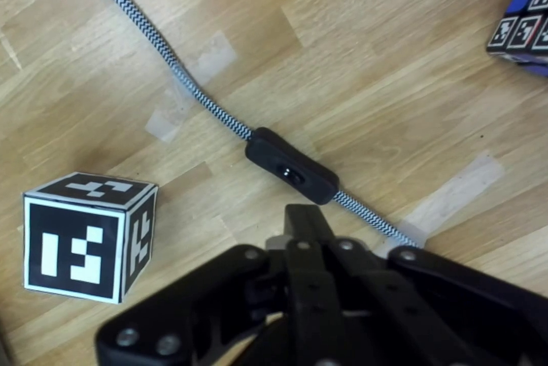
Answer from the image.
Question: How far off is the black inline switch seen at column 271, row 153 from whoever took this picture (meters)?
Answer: I'd estimate 0.209m.

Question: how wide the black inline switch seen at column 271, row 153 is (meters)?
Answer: About 0.019m, judging by the image.

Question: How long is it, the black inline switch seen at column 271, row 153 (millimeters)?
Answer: Around 58mm long.

